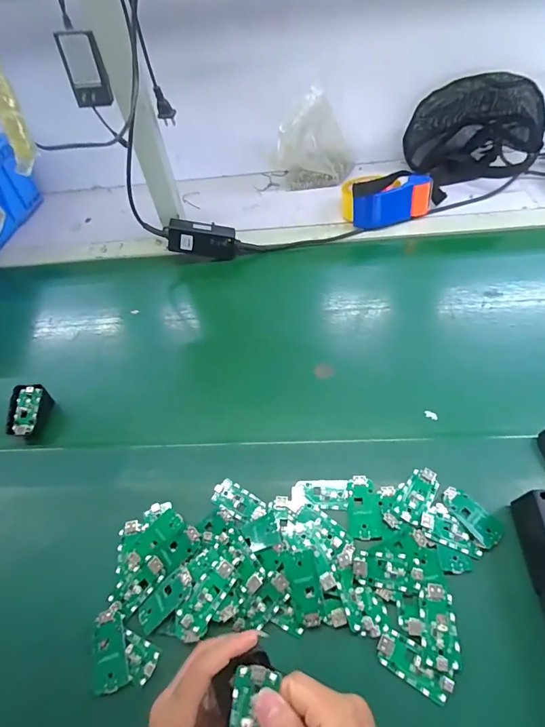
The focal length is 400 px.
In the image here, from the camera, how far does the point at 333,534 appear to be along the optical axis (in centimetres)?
41.3

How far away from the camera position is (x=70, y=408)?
57.2 centimetres

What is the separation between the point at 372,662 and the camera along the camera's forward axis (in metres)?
0.354

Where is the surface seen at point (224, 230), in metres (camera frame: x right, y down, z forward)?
(-0.084, -0.233, 0.702)

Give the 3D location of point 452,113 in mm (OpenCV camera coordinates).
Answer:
(350, -485, 775)

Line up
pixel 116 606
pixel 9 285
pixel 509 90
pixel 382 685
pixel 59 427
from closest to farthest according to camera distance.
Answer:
pixel 382 685
pixel 116 606
pixel 59 427
pixel 509 90
pixel 9 285

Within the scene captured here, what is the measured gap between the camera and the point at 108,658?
37.0 centimetres

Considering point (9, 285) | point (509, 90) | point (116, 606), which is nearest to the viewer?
point (116, 606)

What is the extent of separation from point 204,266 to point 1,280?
0.445m

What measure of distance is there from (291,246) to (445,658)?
0.625 m

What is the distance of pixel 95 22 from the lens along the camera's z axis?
0.524 metres

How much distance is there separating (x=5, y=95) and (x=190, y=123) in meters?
0.590

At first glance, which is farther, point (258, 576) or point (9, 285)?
point (9, 285)

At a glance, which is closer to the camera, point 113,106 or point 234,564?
point 234,564

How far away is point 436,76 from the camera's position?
90.0cm

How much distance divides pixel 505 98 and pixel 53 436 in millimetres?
941

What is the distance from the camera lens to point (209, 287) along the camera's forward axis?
0.739 meters

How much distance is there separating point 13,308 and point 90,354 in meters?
0.452

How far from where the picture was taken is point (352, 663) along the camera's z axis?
0.356 metres

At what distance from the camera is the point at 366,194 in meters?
0.724

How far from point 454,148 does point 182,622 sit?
38.99 inches

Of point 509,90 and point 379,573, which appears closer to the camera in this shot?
point 379,573

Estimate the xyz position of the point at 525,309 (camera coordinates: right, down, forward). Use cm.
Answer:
(37.4, -8.0, 59.0)
